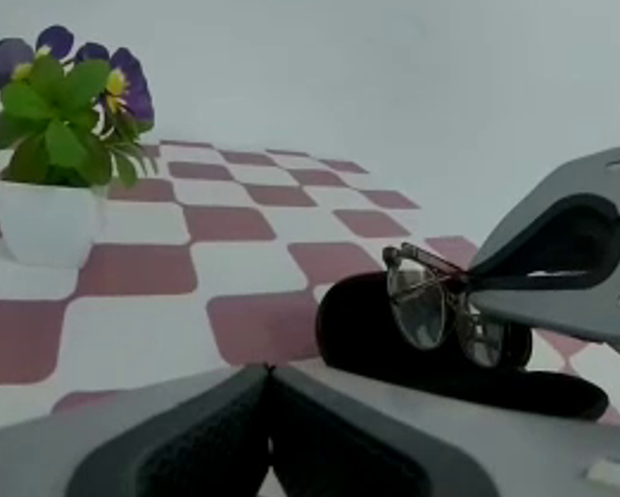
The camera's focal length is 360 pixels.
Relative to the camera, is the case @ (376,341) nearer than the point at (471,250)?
yes
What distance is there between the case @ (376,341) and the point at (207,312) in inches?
approx. 4.2 inches
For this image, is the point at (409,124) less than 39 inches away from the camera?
yes
